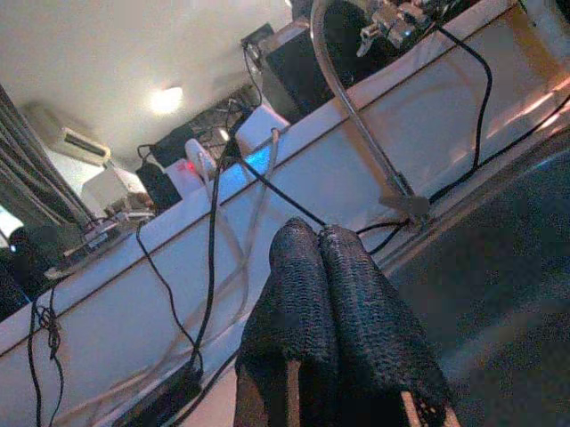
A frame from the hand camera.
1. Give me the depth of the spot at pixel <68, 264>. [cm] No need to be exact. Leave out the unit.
47
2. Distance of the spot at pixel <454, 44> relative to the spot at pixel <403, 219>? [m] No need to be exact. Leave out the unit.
0.29
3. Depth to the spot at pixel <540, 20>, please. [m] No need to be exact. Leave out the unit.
0.53
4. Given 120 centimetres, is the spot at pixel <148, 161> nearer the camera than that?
Yes
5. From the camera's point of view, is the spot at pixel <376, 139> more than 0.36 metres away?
Yes
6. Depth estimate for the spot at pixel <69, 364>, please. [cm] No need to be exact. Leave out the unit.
52
